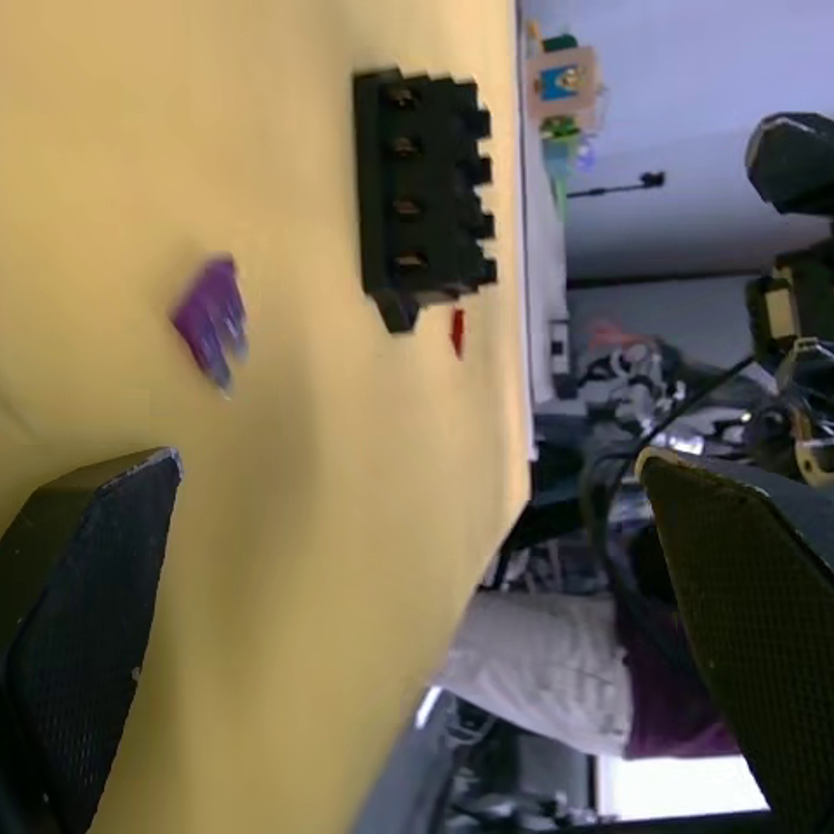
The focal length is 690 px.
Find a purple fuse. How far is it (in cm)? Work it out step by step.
Location: (211, 317)
Opposite edges: (198, 270), (224, 391)
Size in the image = sqrt((224 - 198)**2 + (391 - 270)**2) = 124 px
Physical size ~ 2.0 cm
Depth = focal length * physical size / size in the image = 690 * 2.0 / 124 = 11.1 cm
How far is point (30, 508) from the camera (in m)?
0.074
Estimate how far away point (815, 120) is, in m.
0.232
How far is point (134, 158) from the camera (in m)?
0.099
